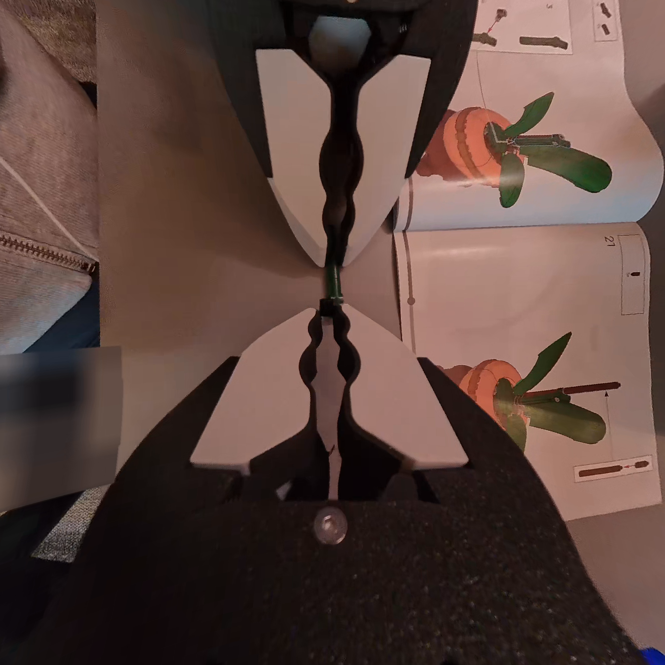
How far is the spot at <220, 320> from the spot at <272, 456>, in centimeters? Roughly 11.7 cm
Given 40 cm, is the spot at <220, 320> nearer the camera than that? Yes
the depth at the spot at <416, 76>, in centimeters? Roughly 10.6 cm
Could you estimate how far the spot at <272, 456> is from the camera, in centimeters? Roughly 6.5 cm
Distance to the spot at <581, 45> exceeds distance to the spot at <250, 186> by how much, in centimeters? Roughly 2.6 cm
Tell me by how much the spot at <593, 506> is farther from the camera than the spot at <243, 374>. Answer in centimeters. Roughly 10.1 cm
